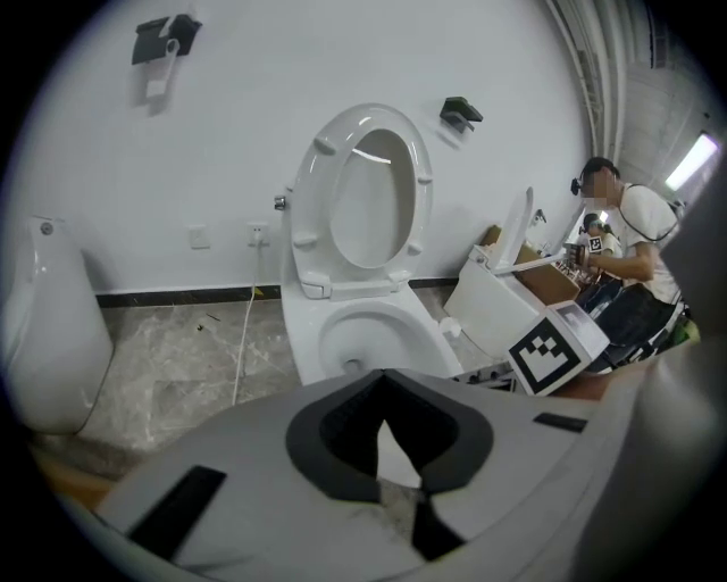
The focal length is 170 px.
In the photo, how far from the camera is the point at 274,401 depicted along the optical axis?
0.064 metres

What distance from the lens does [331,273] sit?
0.388 meters

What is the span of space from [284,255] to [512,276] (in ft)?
4.200

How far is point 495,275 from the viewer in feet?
2.768

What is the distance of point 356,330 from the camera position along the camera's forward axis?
20.32 inches

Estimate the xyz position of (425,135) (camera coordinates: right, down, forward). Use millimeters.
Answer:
(212, -641, 571)

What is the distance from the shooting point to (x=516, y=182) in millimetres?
942

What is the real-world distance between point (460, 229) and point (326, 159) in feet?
3.406

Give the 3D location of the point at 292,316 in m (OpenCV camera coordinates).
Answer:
(-0.175, 0.064, 0.337)

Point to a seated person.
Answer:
[636, 246]

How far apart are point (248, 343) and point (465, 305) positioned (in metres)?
1.184

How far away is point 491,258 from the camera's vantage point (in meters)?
0.829

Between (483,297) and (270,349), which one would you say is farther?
(483,297)

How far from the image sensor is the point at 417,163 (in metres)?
0.349

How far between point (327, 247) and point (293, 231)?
0.251 feet

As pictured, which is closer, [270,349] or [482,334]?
[270,349]

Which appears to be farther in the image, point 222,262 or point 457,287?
point 457,287

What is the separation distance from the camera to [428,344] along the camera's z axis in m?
0.417
